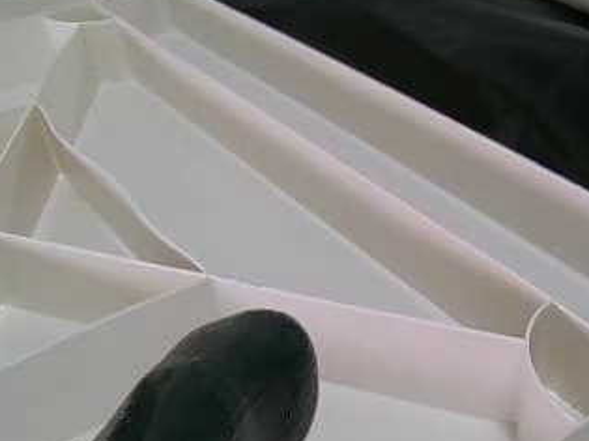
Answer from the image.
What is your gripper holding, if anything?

Nothing that can be seen

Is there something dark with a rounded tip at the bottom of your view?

Yes, a dark, rounded tip pokes up from the bottom edge.

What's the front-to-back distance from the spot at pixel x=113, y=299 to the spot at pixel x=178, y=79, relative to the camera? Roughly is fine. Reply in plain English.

About 5 inches further away.

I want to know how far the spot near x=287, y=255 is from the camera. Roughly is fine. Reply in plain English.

Close to 11 inches.

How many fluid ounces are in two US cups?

Two US cups hold 16 US fluid ounces.

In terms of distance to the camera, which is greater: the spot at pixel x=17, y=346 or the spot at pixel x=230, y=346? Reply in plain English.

The spot at pixel x=17, y=346 is the farther one.

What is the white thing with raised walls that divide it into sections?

A white plastic panel or tray

